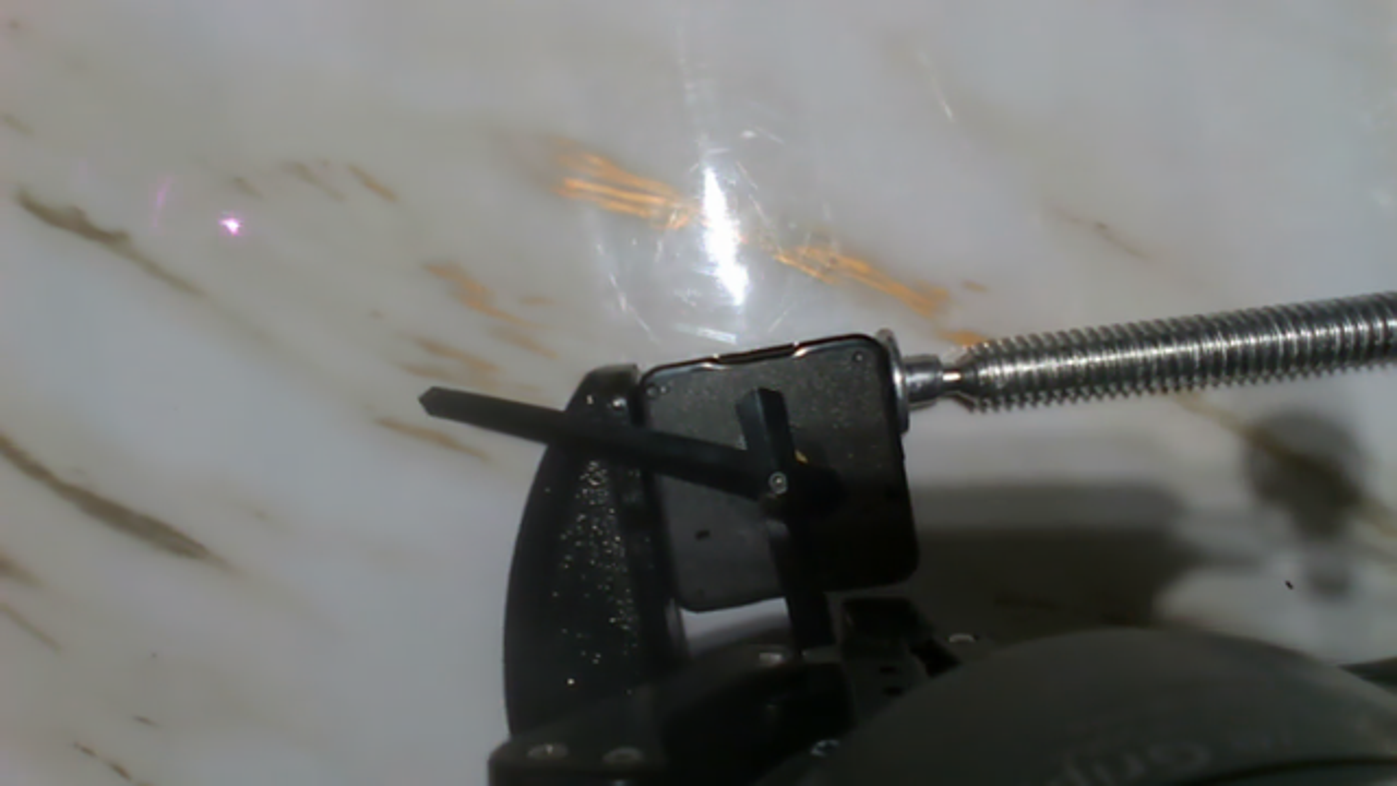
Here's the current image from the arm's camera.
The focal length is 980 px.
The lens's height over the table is 9.4 inches.
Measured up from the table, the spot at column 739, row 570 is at 0.9 inches.
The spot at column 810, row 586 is 1.0 inches above the table.
